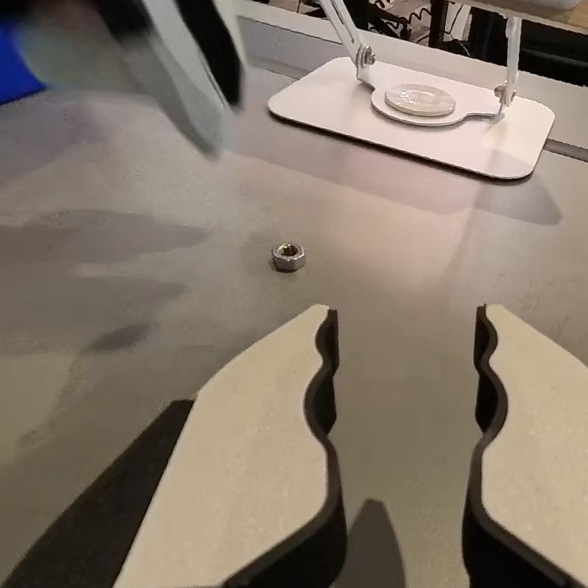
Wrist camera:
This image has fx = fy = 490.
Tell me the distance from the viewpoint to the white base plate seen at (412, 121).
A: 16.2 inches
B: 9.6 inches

A

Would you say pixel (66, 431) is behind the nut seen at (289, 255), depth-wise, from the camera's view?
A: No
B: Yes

A

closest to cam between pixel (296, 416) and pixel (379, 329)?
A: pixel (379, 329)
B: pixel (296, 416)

B

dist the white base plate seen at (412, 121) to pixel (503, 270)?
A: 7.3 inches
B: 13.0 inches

A

